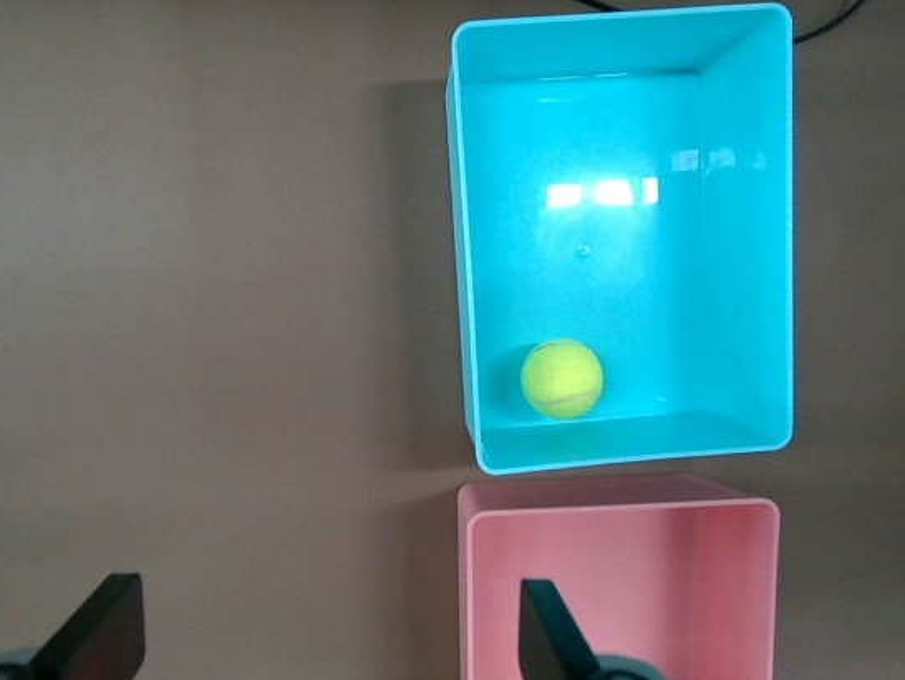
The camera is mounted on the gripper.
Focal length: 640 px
[request] Suppose you set the tennis ball and the blue bin @ (619, 141) one over the other. Which one could be fully concealed beneath the other, the tennis ball or the blue bin @ (619, 141)?
Options: the blue bin | the tennis ball
[reply] the tennis ball
[request] Which of the tennis ball or the blue bin @ (619, 141) would need the larger backdrop to be photographed in full?
Options: the blue bin | the tennis ball
[reply] the blue bin
